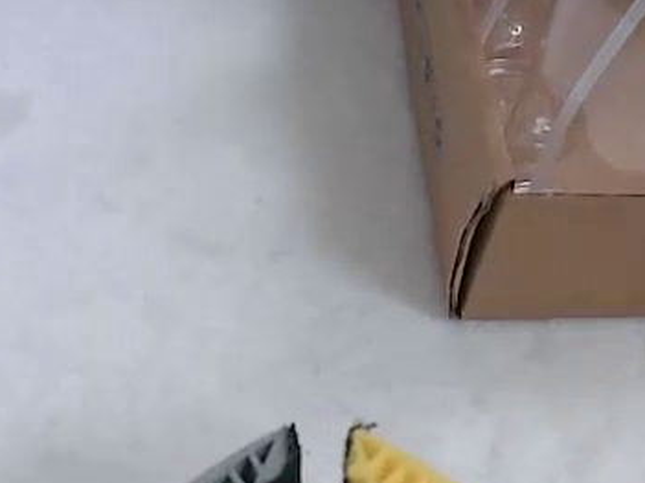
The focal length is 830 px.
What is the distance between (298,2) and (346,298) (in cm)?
12.8

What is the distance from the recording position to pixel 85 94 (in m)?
0.267

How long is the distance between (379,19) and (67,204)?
129 mm

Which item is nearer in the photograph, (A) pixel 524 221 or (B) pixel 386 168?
(A) pixel 524 221

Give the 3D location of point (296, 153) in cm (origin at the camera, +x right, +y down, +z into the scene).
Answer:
(-0.8, -2.6, 25.4)

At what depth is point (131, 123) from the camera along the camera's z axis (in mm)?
259

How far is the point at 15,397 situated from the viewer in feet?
0.650

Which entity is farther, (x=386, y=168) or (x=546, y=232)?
(x=386, y=168)

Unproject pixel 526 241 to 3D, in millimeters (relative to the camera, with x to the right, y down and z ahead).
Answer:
(45, 0, 182)

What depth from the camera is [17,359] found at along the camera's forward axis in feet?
0.673

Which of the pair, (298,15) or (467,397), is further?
(298,15)

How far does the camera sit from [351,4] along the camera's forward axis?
30.3cm

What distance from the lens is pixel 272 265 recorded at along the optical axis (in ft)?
0.743

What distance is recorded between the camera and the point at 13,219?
233 millimetres

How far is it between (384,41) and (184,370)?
143mm

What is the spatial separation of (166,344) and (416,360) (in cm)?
6.3

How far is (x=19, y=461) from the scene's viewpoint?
18.8 cm

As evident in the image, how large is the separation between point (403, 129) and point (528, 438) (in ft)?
0.359

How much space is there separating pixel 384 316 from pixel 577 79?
76mm

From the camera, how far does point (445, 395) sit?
20.2 centimetres

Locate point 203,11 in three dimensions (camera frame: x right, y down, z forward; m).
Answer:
(-0.041, -0.078, 0.296)
